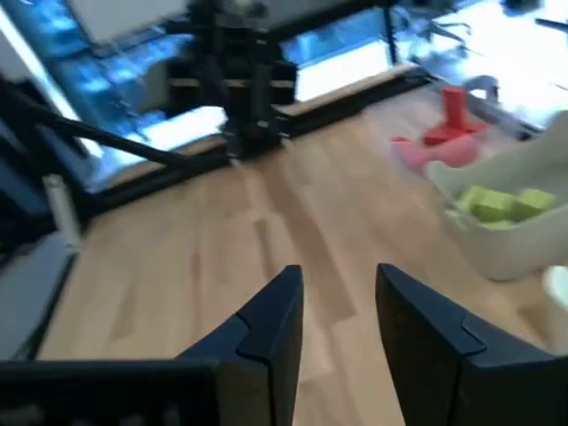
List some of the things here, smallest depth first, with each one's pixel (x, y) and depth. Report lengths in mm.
1. green cube: [531, 202]; 415 mm
2. green cube: [494, 206]; 428 mm
3. green cube: [466, 202]; 446 mm
4. pink plastic object: [463, 150]; 535 mm
5. red plastic object: [454, 126]; 594 mm

